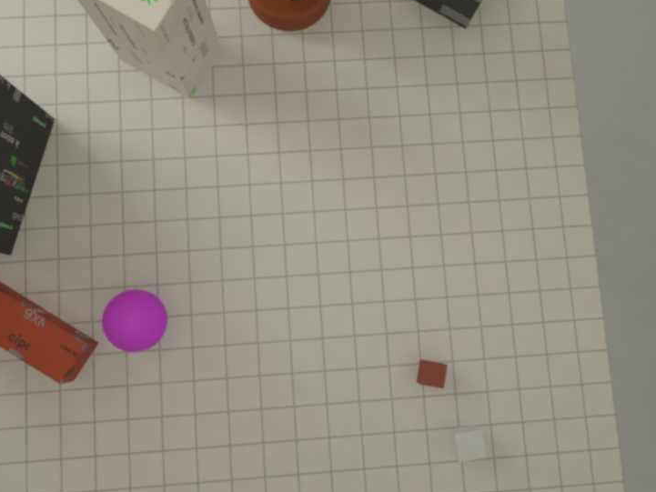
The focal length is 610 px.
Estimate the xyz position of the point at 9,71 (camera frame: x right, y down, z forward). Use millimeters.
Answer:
(-358, -196, 693)

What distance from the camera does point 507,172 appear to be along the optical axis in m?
0.695

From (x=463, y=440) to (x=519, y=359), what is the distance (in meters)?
0.111

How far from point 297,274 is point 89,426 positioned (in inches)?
10.64

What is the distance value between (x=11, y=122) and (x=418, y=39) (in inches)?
17.57

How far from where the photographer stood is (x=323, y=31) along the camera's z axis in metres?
0.710

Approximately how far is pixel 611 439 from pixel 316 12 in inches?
22.47

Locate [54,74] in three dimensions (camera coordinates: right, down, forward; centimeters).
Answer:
(-30.9, -19.4, 69.4)

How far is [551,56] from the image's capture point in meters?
0.715

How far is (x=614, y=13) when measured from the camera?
1.680m

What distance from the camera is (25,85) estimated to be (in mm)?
692

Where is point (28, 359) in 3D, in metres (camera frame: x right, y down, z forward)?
(-0.299, 0.114, 0.617)

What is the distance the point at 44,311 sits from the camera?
25.52 inches

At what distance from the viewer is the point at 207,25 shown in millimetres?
630

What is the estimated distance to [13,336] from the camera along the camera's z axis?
620mm

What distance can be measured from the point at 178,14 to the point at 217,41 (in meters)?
0.122

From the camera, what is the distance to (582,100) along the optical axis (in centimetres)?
164.6

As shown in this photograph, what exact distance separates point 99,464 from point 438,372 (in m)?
0.366
